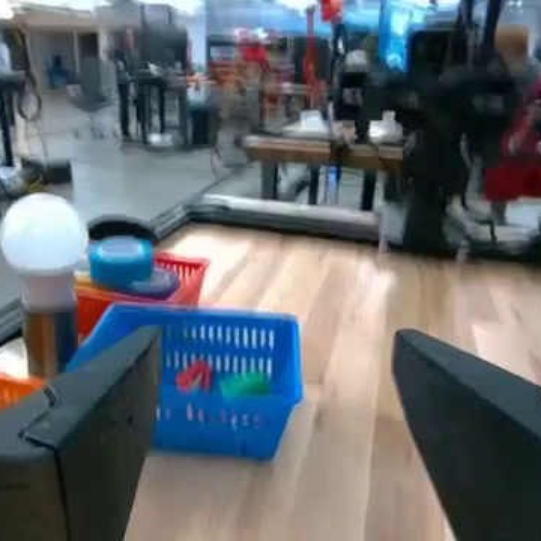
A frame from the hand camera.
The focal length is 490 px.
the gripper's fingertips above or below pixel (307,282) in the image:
below
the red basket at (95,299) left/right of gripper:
left
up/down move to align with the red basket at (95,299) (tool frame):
0.110 m down
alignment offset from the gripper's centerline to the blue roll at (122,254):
0.120 m left / 0.083 m down
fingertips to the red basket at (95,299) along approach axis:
0.295 m
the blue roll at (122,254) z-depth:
0.457 m
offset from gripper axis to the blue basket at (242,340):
0.007 m left / 0.130 m down
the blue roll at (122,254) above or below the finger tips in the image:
above
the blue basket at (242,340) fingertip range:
0.291 m
